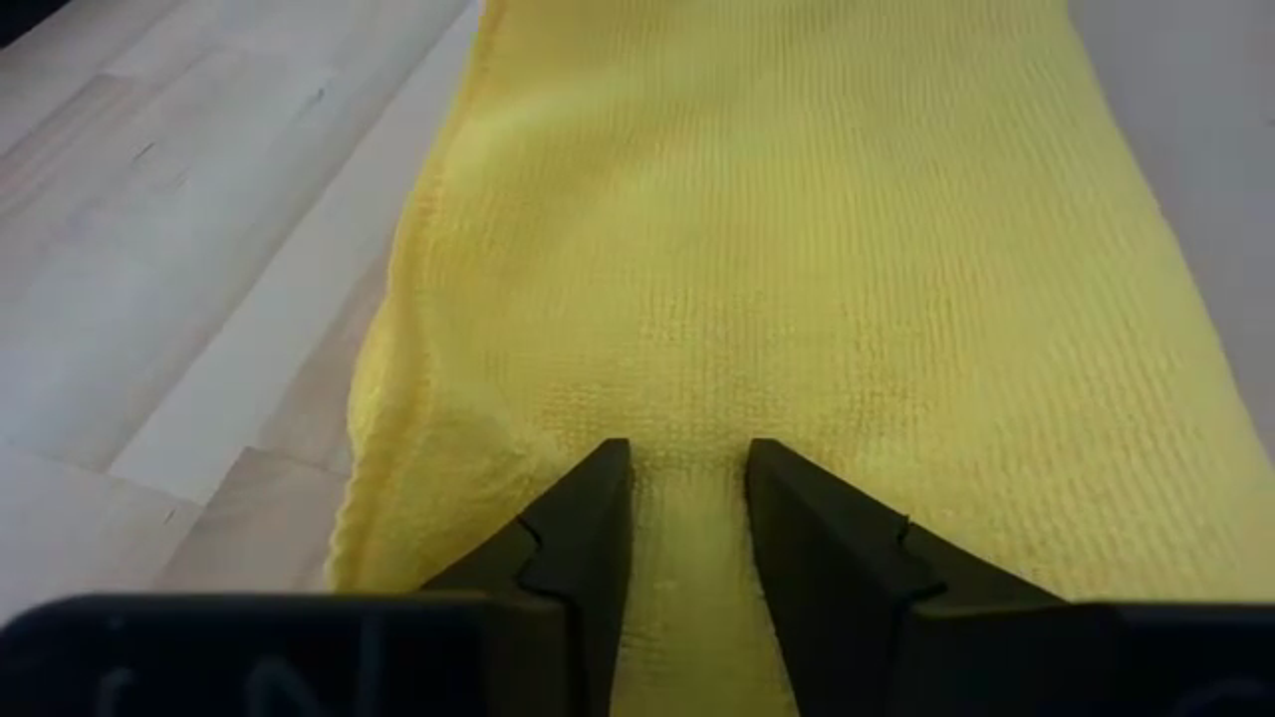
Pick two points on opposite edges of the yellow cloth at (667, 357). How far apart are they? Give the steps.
Real size ~ 16.2 cm
Edge pixels: (361, 357), (1220, 357)
Apparent size = 1220 - 361 = 859 px
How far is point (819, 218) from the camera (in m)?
0.138
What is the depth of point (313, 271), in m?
0.141
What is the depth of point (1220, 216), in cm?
14.1
